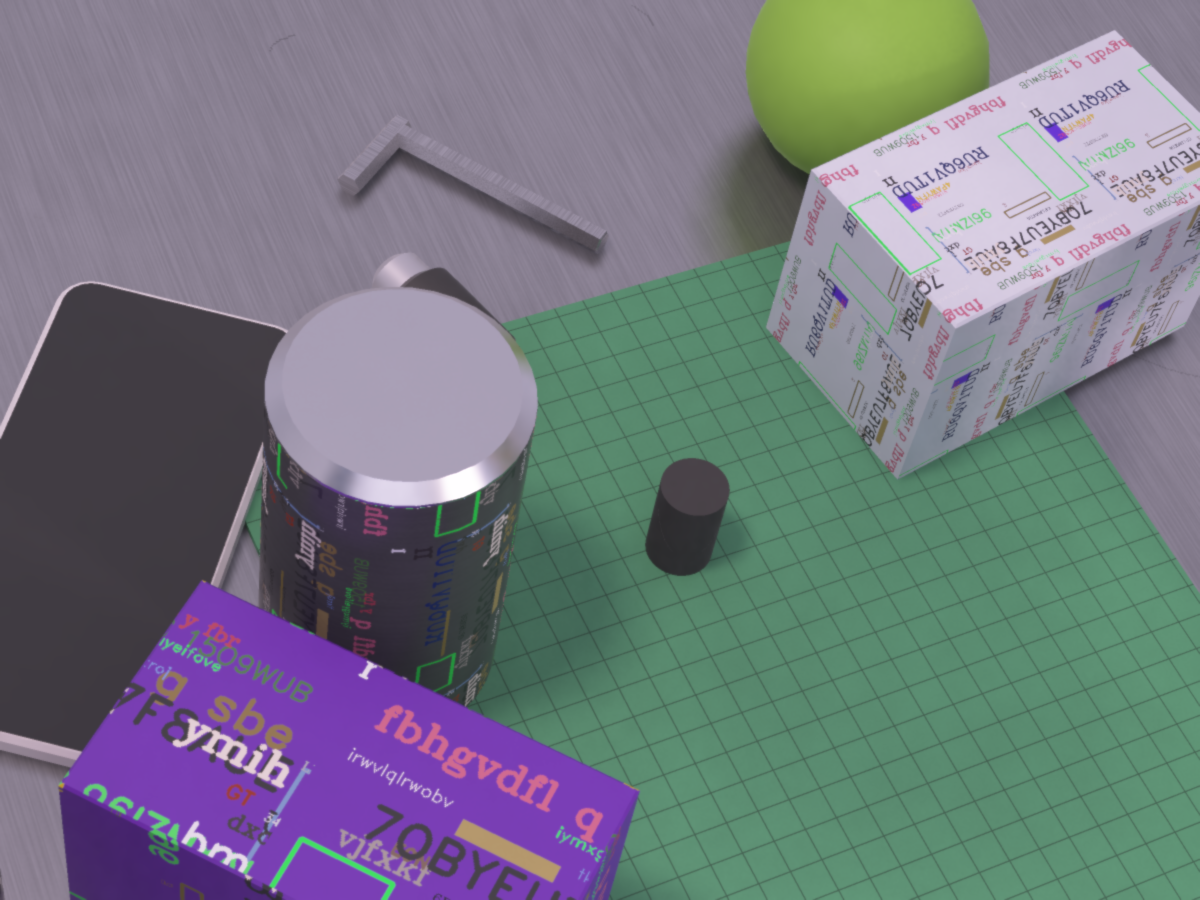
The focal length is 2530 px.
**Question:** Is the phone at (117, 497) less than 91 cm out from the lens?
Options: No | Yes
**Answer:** Yes

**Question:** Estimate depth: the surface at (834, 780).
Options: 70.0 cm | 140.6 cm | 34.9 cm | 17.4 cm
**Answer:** 70.0 cm

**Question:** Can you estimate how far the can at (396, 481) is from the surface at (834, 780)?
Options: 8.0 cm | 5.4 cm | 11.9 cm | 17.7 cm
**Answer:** 17.7 cm

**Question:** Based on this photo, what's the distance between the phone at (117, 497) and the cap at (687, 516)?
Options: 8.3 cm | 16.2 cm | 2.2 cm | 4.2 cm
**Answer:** 16.2 cm

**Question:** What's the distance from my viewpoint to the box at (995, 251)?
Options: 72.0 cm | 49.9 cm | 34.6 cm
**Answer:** 72.0 cm

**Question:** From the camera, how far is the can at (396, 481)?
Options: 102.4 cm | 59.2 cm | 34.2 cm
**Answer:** 59.2 cm

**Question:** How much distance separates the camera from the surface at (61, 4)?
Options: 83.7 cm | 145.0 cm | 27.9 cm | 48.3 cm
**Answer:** 83.7 cm

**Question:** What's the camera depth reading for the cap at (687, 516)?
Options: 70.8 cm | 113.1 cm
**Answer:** 70.8 cm

